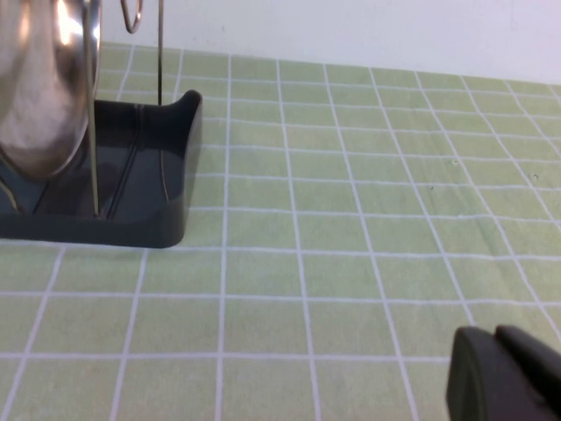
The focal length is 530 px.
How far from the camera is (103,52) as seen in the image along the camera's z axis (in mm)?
566

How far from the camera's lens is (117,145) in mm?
441

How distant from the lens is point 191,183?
41.0 cm

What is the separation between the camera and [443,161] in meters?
0.494

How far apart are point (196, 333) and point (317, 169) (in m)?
0.200

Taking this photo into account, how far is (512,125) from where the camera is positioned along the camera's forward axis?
0.565 metres

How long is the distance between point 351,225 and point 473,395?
315mm

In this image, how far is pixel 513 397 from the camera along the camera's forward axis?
8.6cm

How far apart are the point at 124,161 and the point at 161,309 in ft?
0.508

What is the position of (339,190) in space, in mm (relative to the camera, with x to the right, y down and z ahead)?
(50, -26, 439)

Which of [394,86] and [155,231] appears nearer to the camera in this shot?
[155,231]

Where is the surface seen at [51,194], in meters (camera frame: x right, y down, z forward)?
(-0.165, -0.020, 0.388)

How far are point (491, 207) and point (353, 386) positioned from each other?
227 millimetres

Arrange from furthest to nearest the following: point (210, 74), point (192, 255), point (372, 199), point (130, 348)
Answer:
point (210, 74) → point (372, 199) → point (192, 255) → point (130, 348)

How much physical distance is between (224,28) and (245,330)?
0.384 metres

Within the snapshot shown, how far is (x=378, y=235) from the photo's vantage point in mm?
402

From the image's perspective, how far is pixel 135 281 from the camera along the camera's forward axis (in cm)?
33.6

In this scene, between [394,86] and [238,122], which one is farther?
[394,86]

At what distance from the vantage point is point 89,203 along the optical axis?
386 millimetres

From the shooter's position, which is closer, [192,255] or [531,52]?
[192,255]

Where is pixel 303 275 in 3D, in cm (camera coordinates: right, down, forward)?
(1.7, 3.7, 36.0)

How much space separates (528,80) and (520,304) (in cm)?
39.7

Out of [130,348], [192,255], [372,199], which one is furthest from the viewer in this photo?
[372,199]
